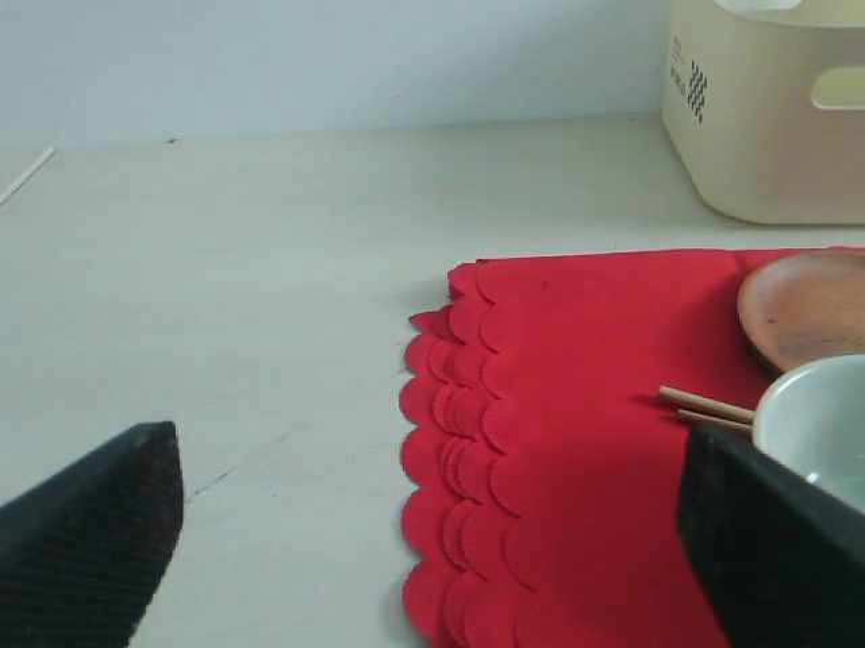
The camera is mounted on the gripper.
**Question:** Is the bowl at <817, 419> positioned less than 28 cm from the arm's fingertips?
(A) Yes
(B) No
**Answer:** (A)

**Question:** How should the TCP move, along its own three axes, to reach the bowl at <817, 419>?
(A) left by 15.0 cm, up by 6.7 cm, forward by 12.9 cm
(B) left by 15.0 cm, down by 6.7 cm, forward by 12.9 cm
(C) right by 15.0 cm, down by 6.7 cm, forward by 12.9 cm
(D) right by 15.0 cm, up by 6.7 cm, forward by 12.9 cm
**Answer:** (C)

